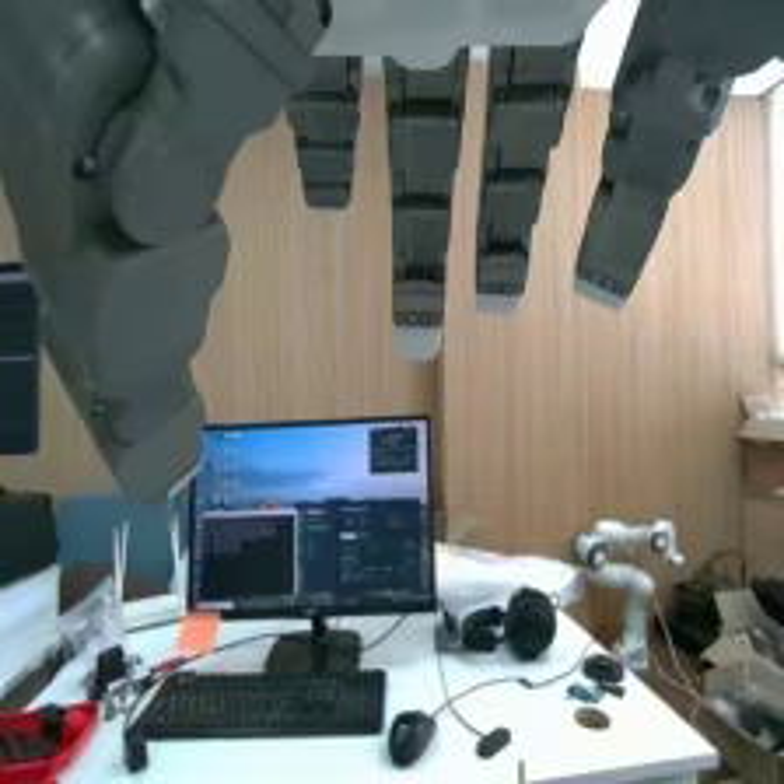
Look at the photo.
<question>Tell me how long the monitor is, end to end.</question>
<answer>Approx. 52.8 cm</answer>
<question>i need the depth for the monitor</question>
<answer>Approx. 106.1 cm</answer>
